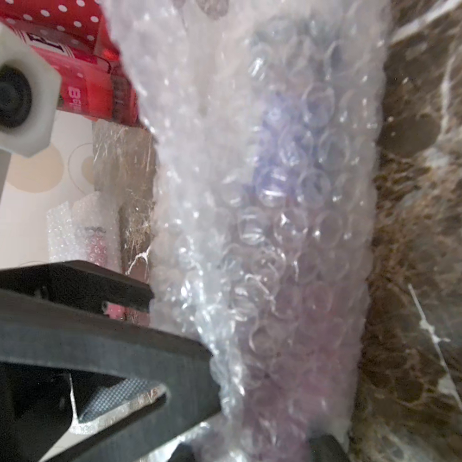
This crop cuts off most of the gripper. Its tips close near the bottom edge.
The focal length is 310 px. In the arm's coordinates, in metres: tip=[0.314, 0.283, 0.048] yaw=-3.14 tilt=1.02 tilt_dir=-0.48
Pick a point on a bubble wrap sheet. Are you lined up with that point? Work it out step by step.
Bubble wrap sheet: pixel (256, 78)
Going straight down, the gripper lands at: (258, 454)
Gap right in the picture ≈ 0.007 m
Gap up in the picture ≈ 0.098 m
Picture right, in the arm's axes = (cos(yaw), sin(yaw)) = (cos(-3.14), sin(-3.14)) = (-1.000, -0.002)
Picture up, in the arm's axes = (-sin(yaw), cos(yaw)) = (0.002, -1.000)
Move = gap right × picture right + gap up × picture up = 0.007 × (-1.000, -0.002) + 0.098 × (0.002, -1.000) = (-0.007, -0.098) m
Goal = tip + move = (0.314, 0.283) + (-0.007, -0.098) = (0.307, 0.185) m
Distance to move = √((-0.007)² + (-0.098)²) = 0.098 m
Lined up (within 0.02 m)? 0.098 ≥ 0.02, so no
